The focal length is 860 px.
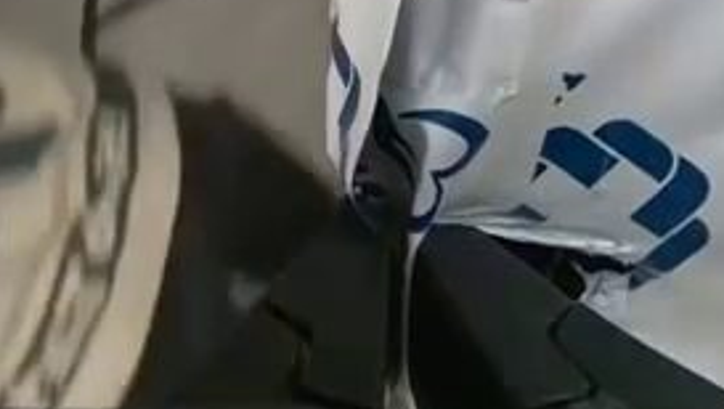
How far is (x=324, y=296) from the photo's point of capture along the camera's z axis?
7.7 cm

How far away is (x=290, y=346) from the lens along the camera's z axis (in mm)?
69

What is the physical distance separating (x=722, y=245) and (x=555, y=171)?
0.03 m

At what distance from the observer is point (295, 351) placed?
68mm

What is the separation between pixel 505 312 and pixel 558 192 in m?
0.06

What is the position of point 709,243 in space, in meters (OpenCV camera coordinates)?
(0.057, 0.006, 0.145)

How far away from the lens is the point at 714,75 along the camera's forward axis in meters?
0.13

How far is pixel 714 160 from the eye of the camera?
0.14 meters

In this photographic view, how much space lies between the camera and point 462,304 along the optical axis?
7.9 centimetres

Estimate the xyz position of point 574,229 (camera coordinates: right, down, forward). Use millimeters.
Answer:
(33, 4, 138)

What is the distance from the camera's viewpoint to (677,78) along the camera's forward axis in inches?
5.14

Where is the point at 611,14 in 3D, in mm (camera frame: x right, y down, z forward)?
(36, -28, 124)

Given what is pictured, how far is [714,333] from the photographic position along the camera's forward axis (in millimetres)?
155

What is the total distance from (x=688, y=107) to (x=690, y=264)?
2.9 cm

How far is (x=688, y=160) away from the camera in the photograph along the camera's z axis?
0.451ft
